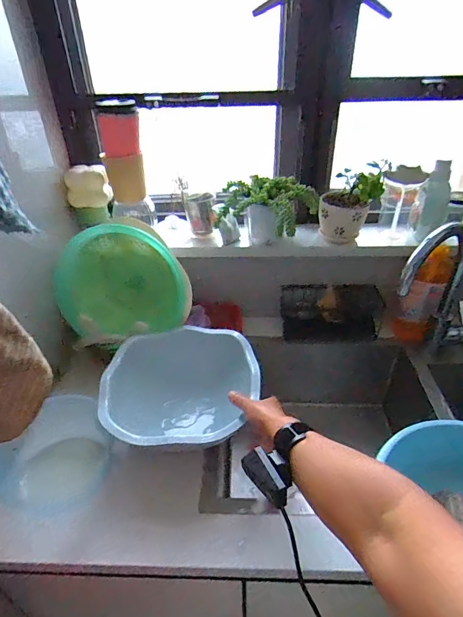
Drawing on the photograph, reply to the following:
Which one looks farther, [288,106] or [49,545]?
[288,106]

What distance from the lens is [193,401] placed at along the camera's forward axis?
74.1 cm

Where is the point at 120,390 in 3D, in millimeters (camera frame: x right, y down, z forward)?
(-210, 154, 725)

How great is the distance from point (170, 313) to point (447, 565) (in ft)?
2.397

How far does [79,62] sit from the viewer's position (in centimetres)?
79.3

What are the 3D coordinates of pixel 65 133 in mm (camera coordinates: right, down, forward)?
(-366, -385, 846)

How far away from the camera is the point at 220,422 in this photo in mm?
729

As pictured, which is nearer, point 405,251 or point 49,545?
point 49,545

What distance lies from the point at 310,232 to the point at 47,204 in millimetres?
611

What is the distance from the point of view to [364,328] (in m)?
0.930

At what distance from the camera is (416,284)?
834 millimetres

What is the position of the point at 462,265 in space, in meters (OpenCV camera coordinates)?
(0.436, -0.082, 0.726)

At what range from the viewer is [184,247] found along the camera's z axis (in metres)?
0.887

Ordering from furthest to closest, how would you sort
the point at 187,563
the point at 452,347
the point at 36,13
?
the point at 452,347 → the point at 36,13 → the point at 187,563

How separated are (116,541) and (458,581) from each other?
513mm

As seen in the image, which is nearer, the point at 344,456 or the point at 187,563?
the point at 344,456

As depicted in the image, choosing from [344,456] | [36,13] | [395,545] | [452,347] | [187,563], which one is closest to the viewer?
[395,545]

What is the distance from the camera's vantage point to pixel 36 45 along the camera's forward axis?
0.745 m

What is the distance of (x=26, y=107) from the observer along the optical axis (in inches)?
31.83

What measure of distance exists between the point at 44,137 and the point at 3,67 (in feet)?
2.075

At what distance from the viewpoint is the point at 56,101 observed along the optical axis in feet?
2.658

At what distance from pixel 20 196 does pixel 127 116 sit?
30.5 centimetres

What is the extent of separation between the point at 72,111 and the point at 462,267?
2.803 ft
